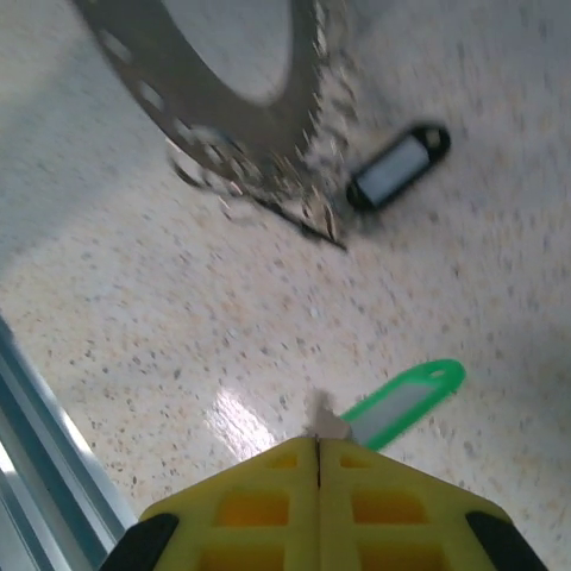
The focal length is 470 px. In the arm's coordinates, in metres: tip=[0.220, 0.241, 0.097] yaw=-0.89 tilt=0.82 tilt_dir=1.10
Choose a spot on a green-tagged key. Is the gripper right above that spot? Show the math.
Green-tagged key: pixel (405, 399)
Spot straight below the gripper: (415, 442)
Error right in the picture ≈ 0.013 m, ignoring height (the point only appears left of the landing spot because of the viewpoint)
Error up in the picture ≈ 0.013 m
Picture right, in the arm's axes = (cos(yaw), sin(yaw)) = (cos(-0.89), sin(-0.89)) = (0.629, -0.777)
Picture up, in the arm's axes = (-sin(yaw), cos(yaw)) = (0.777, 0.629)
Move = error right × picture right + error up × picture up = 0.013 × (0.629, -0.777) + 0.013 × (0.777, 0.629) = (0.018, -0.002) m
Target = tip + move = (0.220, 0.241) + (0.018, -0.002) = (0.238, 0.239) m
Distance to move = √(0.018² + (-0.002)²) = 0.018 m
Lined up (within 0.02 m)? 0.018 < 0.02, so yes
